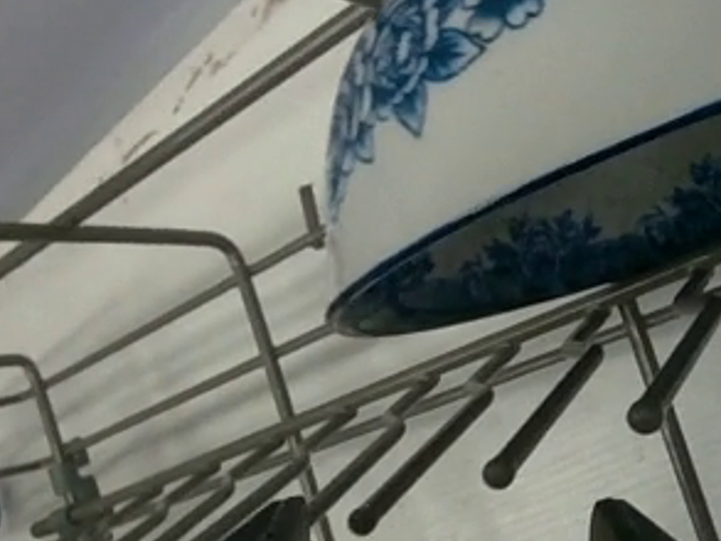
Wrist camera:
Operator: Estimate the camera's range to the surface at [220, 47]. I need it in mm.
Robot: 325 mm.
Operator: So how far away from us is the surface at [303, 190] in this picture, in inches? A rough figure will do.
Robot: 12 in.
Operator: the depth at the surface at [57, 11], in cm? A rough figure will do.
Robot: 34 cm.
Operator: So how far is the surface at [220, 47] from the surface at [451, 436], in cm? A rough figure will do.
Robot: 15 cm.
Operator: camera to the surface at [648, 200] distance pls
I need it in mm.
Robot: 206 mm.
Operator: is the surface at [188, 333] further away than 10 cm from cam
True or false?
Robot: True.
